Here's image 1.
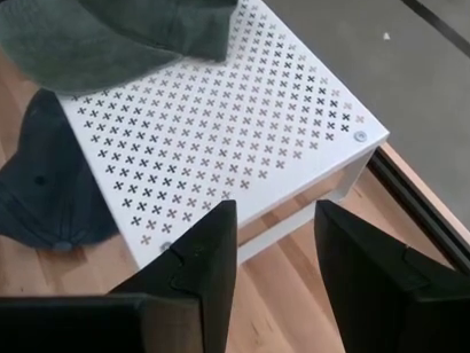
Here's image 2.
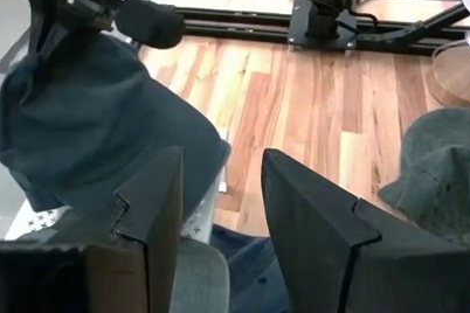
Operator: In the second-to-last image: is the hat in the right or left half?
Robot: Left.
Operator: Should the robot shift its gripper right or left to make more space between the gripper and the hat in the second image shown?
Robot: Right.
